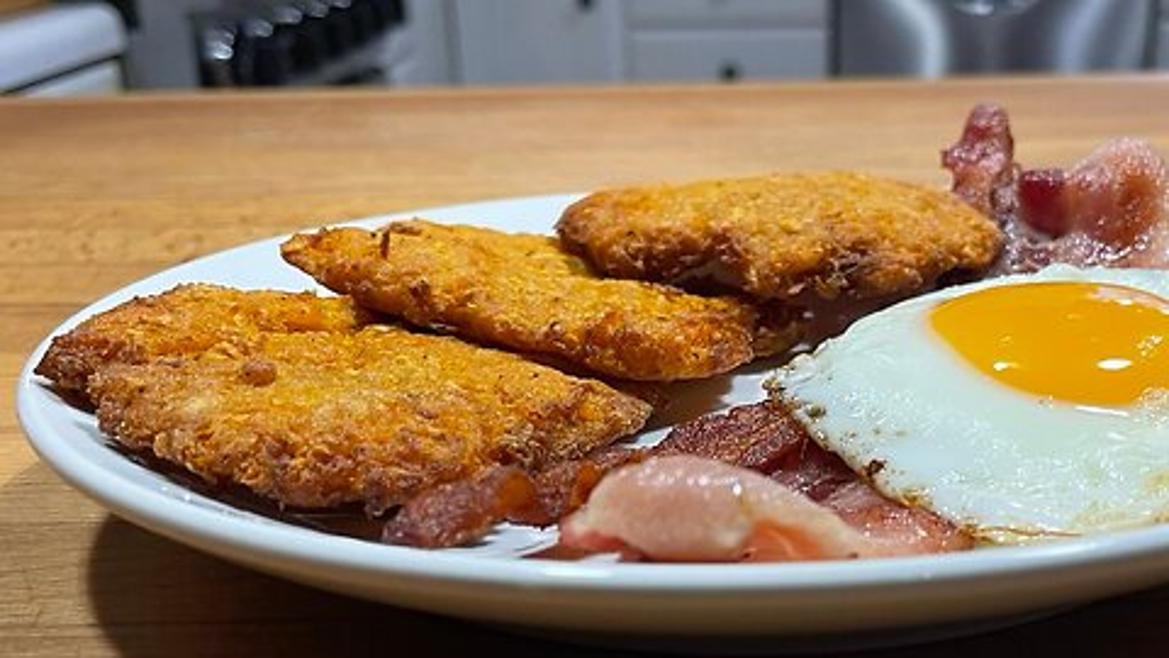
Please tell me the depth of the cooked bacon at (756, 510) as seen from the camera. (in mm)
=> ~335 mm
